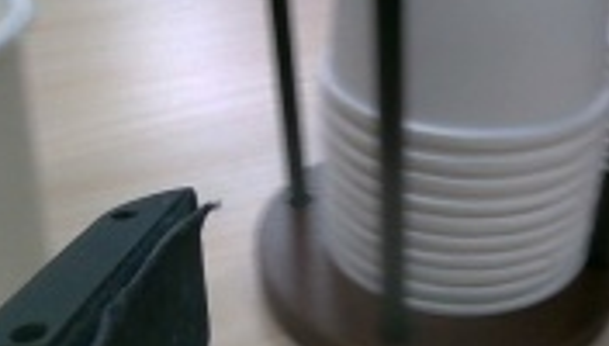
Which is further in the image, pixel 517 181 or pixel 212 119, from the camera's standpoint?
pixel 212 119

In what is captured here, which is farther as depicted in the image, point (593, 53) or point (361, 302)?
point (361, 302)

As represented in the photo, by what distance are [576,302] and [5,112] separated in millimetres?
142

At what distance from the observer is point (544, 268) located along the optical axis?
18.6 cm

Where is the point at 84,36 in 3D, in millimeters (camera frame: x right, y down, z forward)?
(-106, -68, 391)

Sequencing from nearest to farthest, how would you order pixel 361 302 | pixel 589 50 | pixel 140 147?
1. pixel 589 50
2. pixel 361 302
3. pixel 140 147

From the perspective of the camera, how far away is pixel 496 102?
160 millimetres

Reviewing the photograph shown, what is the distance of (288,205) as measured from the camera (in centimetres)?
23.3

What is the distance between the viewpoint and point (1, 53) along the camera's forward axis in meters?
0.142

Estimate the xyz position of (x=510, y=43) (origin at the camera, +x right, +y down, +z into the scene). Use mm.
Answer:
(44, -27, 154)

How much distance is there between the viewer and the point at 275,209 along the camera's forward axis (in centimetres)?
23.3

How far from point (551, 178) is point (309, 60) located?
0.670ft

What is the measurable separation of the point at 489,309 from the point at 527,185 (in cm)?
3.7

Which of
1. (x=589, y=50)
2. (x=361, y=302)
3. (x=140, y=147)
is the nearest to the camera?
(x=589, y=50)

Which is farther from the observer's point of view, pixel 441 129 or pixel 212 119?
pixel 212 119

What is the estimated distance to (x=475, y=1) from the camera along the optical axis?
5.90 inches

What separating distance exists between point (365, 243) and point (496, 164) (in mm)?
42

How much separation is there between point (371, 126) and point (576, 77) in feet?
0.156

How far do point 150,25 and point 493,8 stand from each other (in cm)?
28.1

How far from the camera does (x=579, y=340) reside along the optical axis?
18.5 centimetres

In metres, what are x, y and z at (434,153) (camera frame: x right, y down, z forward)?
(0.030, -0.004, 0.167)

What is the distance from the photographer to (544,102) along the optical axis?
16.2 cm

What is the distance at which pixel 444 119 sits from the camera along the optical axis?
16.4 cm
